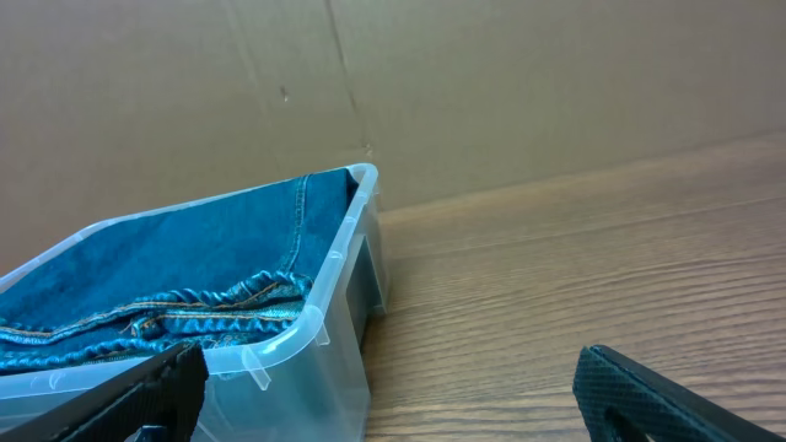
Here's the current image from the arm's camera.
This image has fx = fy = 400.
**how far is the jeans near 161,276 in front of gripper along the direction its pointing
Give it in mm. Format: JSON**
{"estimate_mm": 217}

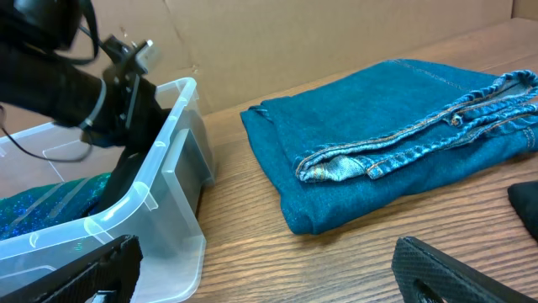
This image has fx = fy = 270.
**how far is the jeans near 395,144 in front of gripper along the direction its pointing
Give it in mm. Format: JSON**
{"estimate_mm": 188}

